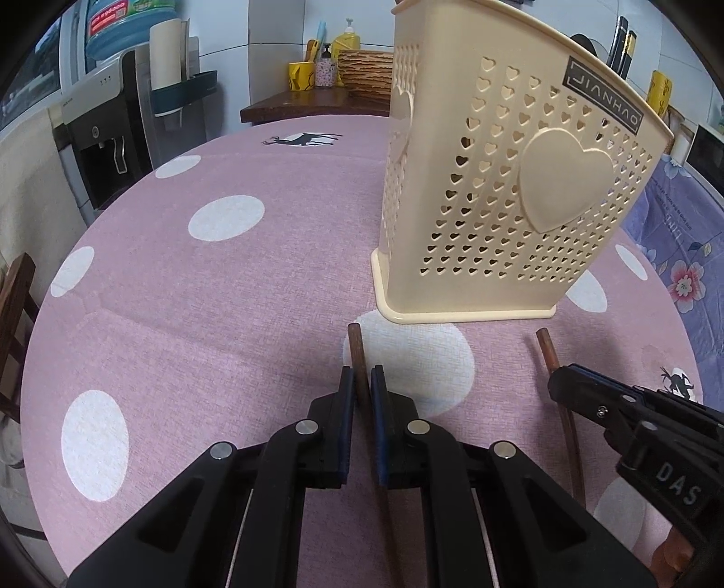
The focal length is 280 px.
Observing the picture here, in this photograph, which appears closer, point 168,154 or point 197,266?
point 197,266

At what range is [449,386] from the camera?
13.1 centimetres

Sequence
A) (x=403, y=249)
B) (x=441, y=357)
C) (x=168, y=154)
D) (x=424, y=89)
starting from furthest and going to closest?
(x=168, y=154) > (x=441, y=357) > (x=403, y=249) > (x=424, y=89)

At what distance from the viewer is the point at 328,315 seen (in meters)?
0.153

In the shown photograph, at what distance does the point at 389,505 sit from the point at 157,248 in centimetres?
23.9

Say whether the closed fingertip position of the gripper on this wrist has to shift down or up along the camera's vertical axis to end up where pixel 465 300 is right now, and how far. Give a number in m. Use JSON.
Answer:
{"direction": "up", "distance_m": 0.036}

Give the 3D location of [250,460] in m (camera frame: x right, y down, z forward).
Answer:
(-0.033, 0.046, 0.067)

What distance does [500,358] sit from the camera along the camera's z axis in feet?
0.471

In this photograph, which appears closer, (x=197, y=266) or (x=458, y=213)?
(x=458, y=213)

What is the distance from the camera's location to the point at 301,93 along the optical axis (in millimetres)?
640

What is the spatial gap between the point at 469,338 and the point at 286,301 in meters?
0.108

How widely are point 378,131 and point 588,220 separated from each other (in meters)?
0.372

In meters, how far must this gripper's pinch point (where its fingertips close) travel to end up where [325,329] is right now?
0.033

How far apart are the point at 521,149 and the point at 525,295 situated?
0.097 m

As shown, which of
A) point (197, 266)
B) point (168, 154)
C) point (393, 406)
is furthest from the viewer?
point (168, 154)

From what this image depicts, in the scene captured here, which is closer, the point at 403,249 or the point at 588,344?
the point at 403,249

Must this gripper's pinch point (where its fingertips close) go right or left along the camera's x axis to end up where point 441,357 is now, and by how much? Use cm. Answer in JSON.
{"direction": "right", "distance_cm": 4.2}

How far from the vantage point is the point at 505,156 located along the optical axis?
7.7 cm

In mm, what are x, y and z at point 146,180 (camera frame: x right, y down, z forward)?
(-293, -167, 263)

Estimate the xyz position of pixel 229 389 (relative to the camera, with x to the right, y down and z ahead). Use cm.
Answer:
(-6.5, 4.2, 12.0)

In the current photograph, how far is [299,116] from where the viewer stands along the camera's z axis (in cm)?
52.1

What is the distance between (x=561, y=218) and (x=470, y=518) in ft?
0.395

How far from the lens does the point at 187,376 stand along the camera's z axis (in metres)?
0.121

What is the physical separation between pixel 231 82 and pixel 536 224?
794 mm

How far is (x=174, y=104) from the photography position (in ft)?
1.204

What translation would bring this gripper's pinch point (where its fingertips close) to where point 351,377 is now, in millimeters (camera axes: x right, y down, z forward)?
(-4, -5, -20)

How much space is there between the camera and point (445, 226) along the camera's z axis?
0.343ft
